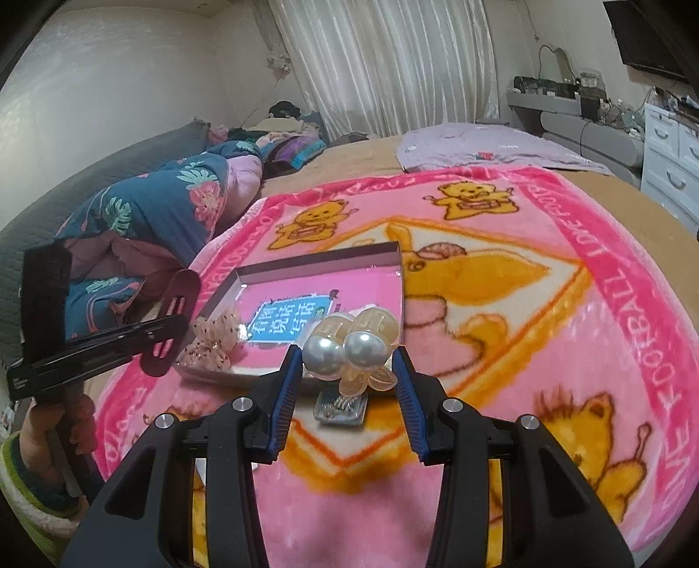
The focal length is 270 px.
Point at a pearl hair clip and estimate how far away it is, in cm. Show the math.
Location: (345, 348)
Opposite edges: (303, 362), (393, 347)
Span in the image = sqrt((393 - 303)**2 + (362 - 347)**2) = 91 px
True span ~ 3.8 cm
Depth = focal length * true span / span in the image = 270 * 3.8 / 91 = 11.3 cm
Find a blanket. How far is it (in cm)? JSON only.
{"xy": [537, 306], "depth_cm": 26.2}
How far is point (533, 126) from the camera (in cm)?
180.3
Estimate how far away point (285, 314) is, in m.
0.371
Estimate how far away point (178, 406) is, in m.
0.278
